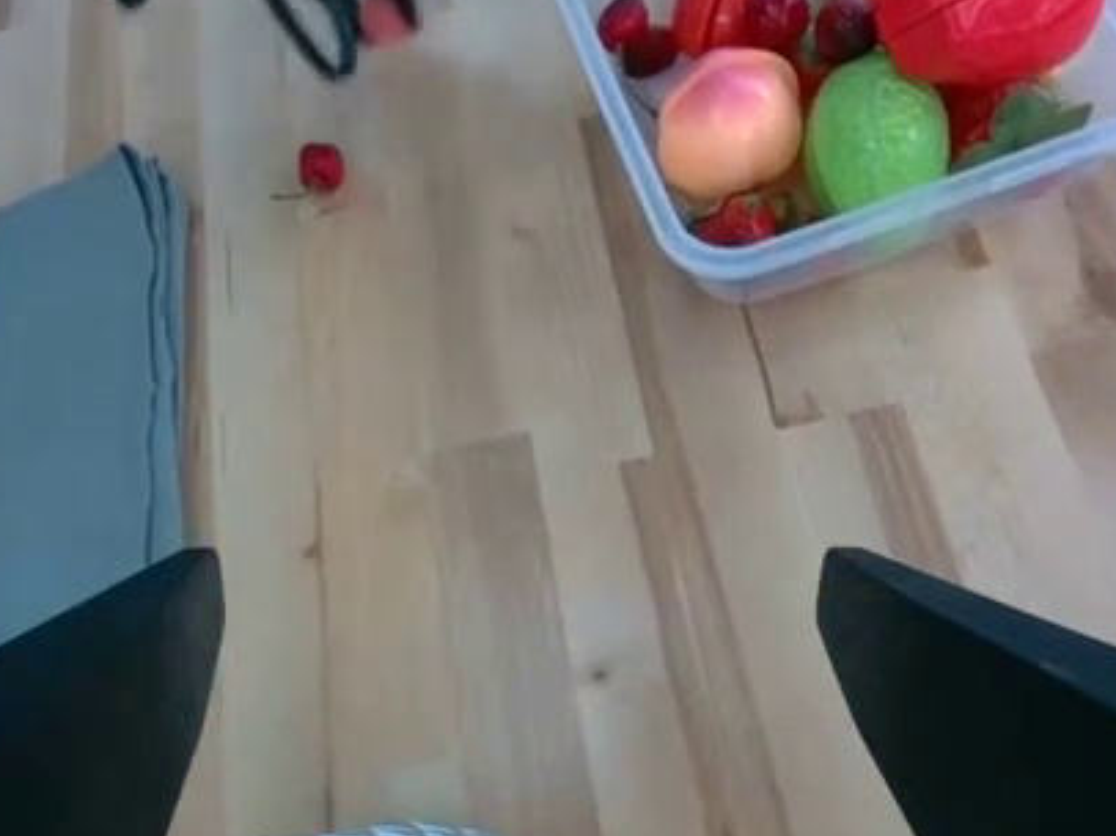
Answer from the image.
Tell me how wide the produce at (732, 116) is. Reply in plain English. 4.9 cm
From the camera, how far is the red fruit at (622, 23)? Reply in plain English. That's 36.0 cm.
